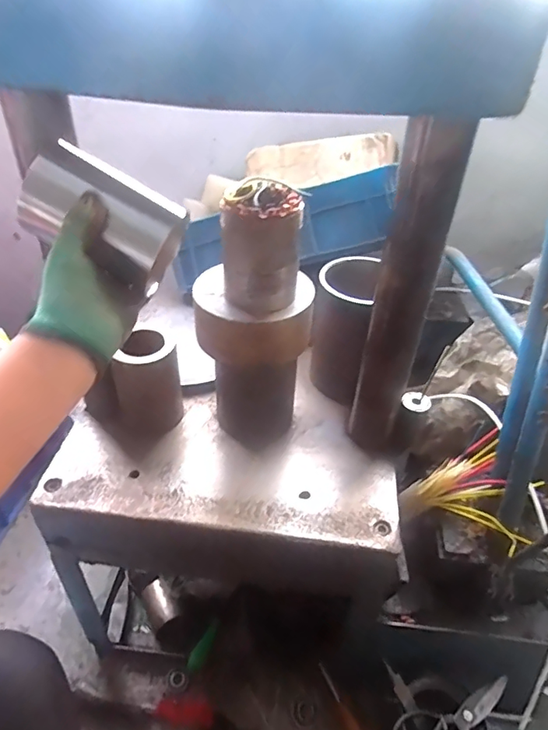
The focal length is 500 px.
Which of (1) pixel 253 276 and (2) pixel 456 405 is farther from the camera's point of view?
(2) pixel 456 405

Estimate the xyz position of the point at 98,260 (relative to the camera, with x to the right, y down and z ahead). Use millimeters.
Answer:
(-173, -103, 488)

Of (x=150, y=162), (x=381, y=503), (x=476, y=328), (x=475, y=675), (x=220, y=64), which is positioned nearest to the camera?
(x=220, y=64)

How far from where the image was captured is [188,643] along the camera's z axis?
855 mm

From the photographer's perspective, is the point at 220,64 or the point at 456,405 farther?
the point at 456,405

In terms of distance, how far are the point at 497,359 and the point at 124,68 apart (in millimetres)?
697

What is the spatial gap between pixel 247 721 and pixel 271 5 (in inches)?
37.84

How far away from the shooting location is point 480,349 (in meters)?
0.851

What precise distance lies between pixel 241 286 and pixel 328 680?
677 millimetres

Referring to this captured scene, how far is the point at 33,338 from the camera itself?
0.398 meters

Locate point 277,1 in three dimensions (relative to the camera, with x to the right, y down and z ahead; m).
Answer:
(0.003, -0.261, 0.355)

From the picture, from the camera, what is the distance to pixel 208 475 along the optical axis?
652 millimetres

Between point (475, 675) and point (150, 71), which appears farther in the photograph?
point (475, 675)

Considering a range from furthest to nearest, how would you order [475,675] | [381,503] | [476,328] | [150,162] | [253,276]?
1. [150,162]
2. [476,328]
3. [475,675]
4. [381,503]
5. [253,276]

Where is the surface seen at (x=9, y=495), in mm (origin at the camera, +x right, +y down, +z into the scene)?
(-571, 282, 1071)

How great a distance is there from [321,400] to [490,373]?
0.284m

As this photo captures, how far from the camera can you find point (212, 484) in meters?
0.641

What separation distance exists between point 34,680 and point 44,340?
29.9 cm

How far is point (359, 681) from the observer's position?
0.812 meters

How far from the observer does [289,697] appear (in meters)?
0.822

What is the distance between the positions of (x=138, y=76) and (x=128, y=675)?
900 millimetres

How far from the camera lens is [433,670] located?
0.771 m

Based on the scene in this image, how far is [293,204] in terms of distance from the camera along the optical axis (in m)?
0.517
